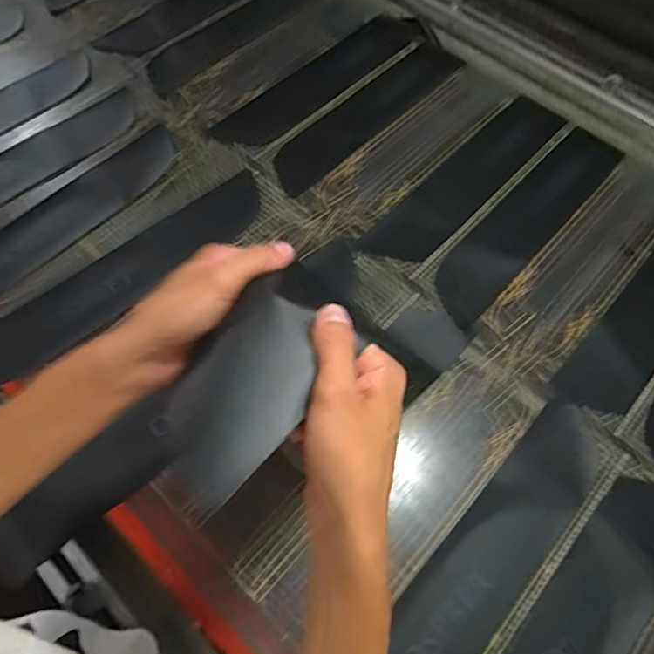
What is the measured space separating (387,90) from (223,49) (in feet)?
1.210

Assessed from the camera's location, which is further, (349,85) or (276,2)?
(276,2)

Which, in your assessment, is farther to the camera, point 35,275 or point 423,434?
point 35,275

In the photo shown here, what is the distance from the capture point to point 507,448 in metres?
0.718

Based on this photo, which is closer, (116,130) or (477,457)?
(477,457)

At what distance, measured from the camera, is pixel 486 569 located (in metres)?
0.638

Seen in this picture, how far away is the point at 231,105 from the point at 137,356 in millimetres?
868

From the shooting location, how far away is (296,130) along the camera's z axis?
1005 mm

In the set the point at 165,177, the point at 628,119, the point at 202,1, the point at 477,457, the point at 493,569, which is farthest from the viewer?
the point at 202,1

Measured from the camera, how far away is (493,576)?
2.082ft

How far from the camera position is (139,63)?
1.071 metres

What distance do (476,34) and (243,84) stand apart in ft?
1.831

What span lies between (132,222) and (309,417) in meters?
0.738

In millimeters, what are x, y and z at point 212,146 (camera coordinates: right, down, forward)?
(-220, -348, 965)

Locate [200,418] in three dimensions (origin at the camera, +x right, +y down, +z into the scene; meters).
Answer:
(-0.074, 0.054, 0.293)

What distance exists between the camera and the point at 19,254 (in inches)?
32.45

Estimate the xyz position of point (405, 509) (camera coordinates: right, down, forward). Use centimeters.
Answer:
(10.7, 25.0, 68.0)

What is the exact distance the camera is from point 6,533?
2.004ft

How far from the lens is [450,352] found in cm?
78.9

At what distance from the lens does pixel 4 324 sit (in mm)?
792

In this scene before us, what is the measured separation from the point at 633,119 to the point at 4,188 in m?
1.245

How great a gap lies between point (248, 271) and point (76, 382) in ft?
0.417

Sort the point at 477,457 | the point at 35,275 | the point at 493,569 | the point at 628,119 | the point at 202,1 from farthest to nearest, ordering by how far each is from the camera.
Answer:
the point at 202,1 > the point at 628,119 > the point at 35,275 > the point at 477,457 > the point at 493,569
